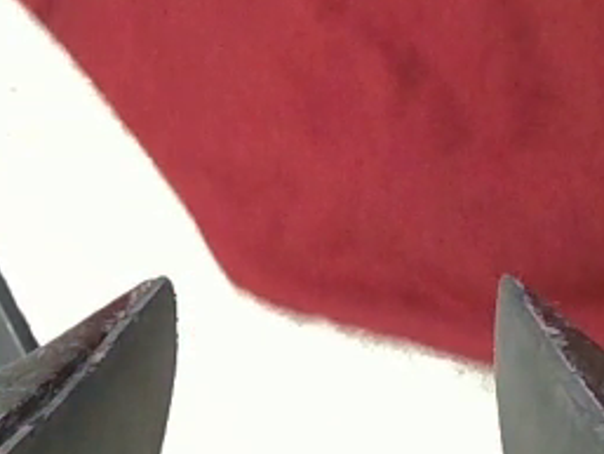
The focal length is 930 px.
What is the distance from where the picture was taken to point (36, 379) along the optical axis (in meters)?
0.103

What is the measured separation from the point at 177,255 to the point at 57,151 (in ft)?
0.256

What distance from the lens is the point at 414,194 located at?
1.021ft

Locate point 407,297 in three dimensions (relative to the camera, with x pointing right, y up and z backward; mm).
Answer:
(36, -23, -311)

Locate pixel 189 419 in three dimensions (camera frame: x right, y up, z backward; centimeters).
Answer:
(-4.2, -7.2, -35.1)

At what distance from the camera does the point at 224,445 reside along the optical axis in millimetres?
343

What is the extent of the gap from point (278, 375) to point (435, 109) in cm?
10.9

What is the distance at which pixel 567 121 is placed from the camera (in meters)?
0.288

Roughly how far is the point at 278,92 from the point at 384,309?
0.089 meters

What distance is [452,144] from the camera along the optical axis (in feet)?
1.004

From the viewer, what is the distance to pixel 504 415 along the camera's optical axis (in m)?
0.139

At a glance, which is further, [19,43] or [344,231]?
[19,43]

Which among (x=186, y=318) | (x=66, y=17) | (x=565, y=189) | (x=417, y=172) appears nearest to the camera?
(x=565, y=189)

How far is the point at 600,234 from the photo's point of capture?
280 mm

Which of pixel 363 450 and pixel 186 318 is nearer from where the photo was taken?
pixel 363 450

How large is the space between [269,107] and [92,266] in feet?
0.333

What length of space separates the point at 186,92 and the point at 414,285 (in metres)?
0.121

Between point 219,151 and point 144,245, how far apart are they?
0.164ft

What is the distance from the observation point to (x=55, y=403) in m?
0.097

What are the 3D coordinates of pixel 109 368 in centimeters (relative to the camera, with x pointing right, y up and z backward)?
(-2.3, -1.7, -11.4)

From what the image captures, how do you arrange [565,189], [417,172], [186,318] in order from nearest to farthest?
[565,189] → [417,172] → [186,318]

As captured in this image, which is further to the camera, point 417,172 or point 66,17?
point 66,17

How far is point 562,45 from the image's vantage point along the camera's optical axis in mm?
290
